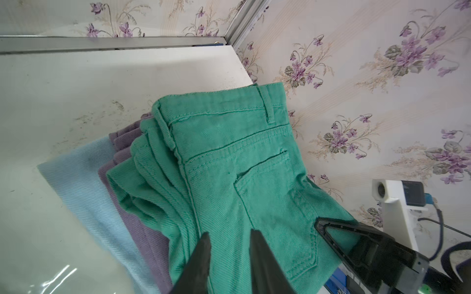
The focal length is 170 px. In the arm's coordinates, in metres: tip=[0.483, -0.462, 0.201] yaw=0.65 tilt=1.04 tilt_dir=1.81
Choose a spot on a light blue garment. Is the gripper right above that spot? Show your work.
Light blue garment: pixel (69, 173)
Where the gripper would land: (191, 235)
Offset right in the picture ≈ -0.106 m
Offset up in the picture ≈ 0.052 m
Picture right, in the arm's axes = (cos(yaw), sin(yaw)) = (cos(0.65), sin(0.65)) = (0.796, 0.605)
Picture up, in the arm's axes = (-sin(yaw), cos(yaw)) = (-0.605, 0.796)
Move = offset right × picture right + offset up × picture up = -0.106 × (0.796, 0.605) + 0.052 × (-0.605, 0.796) = (-0.116, -0.023) m
Goal = tip + move = (0.483, -0.462) + (-0.116, -0.023) = (0.367, -0.485) m
Length of the move = √((-0.116)² + (-0.023)²) = 0.118 m
Lined up (within 0.02 m)? 0.118 ≥ 0.02, so no
